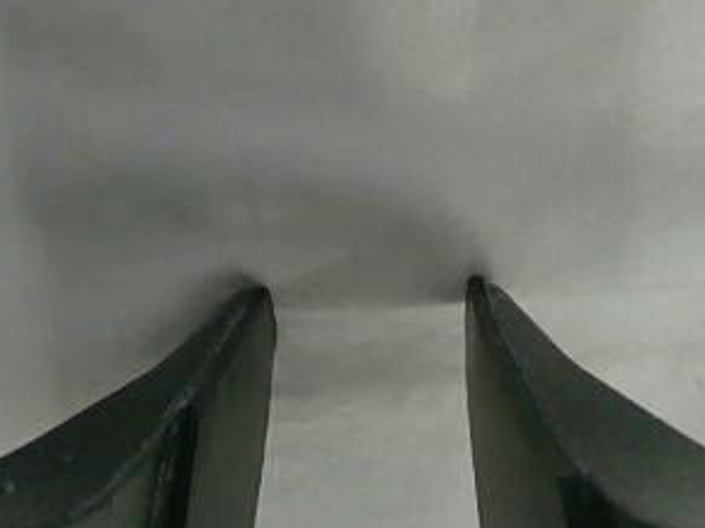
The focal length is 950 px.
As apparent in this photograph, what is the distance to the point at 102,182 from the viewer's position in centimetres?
13.4

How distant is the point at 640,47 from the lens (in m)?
0.14

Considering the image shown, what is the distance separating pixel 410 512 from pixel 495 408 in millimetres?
86

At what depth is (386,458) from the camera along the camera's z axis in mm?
183

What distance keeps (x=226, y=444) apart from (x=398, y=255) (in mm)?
57

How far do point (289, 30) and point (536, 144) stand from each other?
45 millimetres

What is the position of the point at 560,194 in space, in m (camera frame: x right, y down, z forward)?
(0.034, -0.011, 0.155)

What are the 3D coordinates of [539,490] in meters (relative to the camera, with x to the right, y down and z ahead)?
(0.017, 0.020, 0.085)

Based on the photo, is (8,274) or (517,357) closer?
(517,357)

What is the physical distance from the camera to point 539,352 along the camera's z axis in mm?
115

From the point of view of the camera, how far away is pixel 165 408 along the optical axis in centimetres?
9.6

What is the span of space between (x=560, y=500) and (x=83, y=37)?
0.08 m

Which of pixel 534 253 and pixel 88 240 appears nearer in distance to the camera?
pixel 88 240

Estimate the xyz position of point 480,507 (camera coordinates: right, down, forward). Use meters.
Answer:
(0.017, 0.033, 0.130)

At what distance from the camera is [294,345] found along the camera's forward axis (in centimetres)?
16.1

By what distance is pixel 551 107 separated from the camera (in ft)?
0.47

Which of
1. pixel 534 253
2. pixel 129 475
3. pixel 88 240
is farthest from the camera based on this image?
pixel 534 253

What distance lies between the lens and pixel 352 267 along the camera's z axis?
154 millimetres

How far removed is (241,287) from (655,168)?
7.1cm

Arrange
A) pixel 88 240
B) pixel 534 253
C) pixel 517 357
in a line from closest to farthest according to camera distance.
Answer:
pixel 517 357, pixel 88 240, pixel 534 253

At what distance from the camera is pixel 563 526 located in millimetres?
73

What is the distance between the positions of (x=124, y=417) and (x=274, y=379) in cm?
7.0

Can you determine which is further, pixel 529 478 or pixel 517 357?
pixel 517 357
